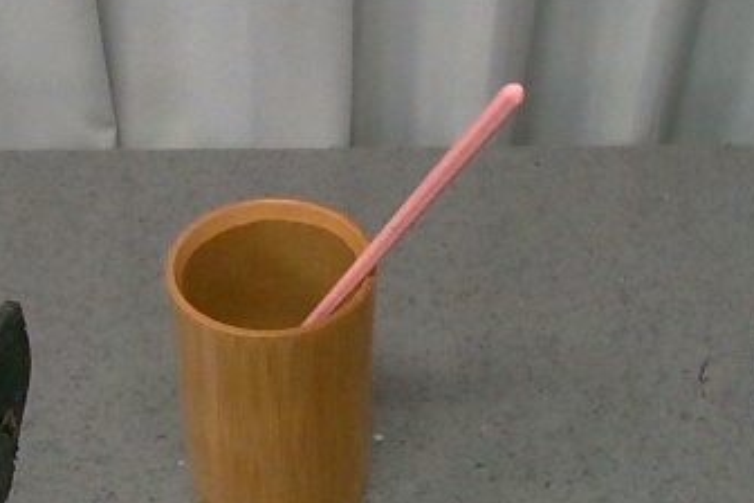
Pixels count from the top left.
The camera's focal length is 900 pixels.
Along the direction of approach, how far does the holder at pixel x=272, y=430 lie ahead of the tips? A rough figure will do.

16 cm.

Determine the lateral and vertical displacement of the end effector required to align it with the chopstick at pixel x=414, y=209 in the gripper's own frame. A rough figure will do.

3 cm right; 11 cm down.

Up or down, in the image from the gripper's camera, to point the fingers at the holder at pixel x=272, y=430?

Down.

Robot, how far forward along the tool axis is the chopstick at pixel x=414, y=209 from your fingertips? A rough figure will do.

18 cm.

